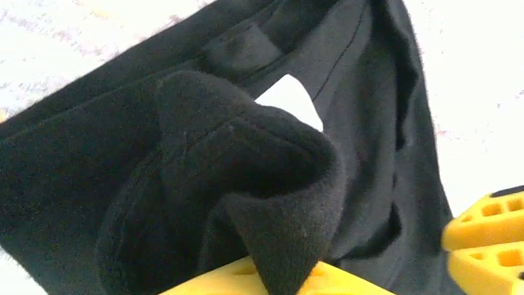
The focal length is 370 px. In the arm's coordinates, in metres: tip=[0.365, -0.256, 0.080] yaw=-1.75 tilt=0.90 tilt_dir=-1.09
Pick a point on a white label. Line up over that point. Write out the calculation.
White label: at (290, 97)
Spot straight below the gripper: (159, 236)
Offset right in the image ≈ 0.033 m
Offset up in the image ≈ 0.053 m
Image right, in the arm's axes = (cos(yaw), sin(yaw)) = (cos(-1.75), sin(-1.75)) = (-0.178, -0.984)
Image up, in the arm's axes = (-sin(yaw), cos(yaw)) = (0.984, -0.178)
Move = offset right * image right + offset up * image up = 0.033 * (-0.178, -0.984) + 0.053 * (0.984, -0.178) = (0.046, -0.042) m
Goal = tip + move = (0.365, -0.256) + (0.046, -0.042) = (0.411, -0.298) m
Distance to move = sqrt(0.046^2 + (-0.042)^2) = 0.062 m
Lined up to begin with (within 0.02 m)? 0.062 >= 0.02, so no
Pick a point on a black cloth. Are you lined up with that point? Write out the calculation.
Black cloth: at (249, 173)
Spot straight below the gripper: (159, 236)
Offset right in the image ≈ -0.009 m (as if seen from straight overhead; perspective puts the point's pixel right of the landing spot)
Offset up in the image ≈ 0.026 m
Image right, in the arm's axes = (cos(yaw), sin(yaw)) = (cos(-1.75), sin(-1.75)) = (-0.178, -0.984)
Image up, in the arm's axes = (-sin(yaw), cos(yaw)) = (0.984, -0.178)
Move = offset right * image right + offset up * image up = -0.009 * (-0.178, -0.984) + 0.026 * (0.984, -0.178) = (0.027, 0.004) m
Goal = tip + move = (0.365, -0.256) + (0.027, 0.004) = (0.392, -0.252) m
Distance to move = sqrt(0.027^2 + 0.004^2) = 0.027 m
Lined up (within 0.02 m)? 0.027 >= 0.02, so no
